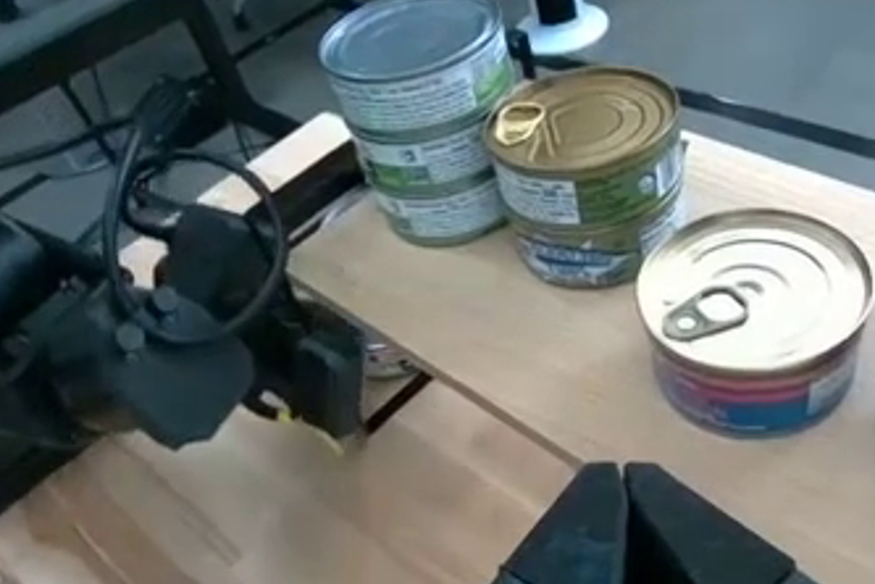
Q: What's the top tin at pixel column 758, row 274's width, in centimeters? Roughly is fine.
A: 9 centimeters
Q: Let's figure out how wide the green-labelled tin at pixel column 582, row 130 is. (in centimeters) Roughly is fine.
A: 8 centimeters
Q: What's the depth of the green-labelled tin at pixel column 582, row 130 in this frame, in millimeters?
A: 366 millimeters
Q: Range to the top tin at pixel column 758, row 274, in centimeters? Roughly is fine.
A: 32 centimeters
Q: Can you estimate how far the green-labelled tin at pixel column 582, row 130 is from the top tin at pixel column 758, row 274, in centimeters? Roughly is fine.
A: 10 centimeters
